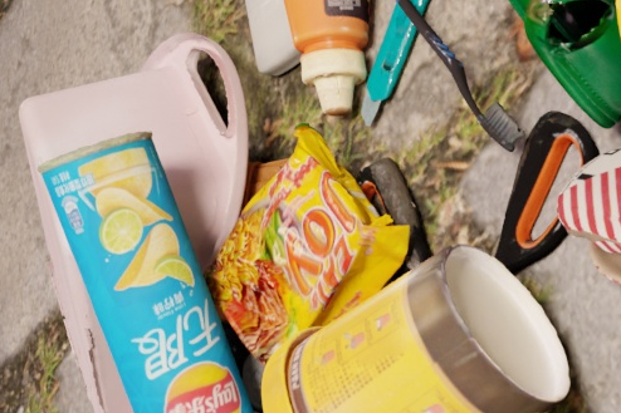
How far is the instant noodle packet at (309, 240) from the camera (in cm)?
68.9
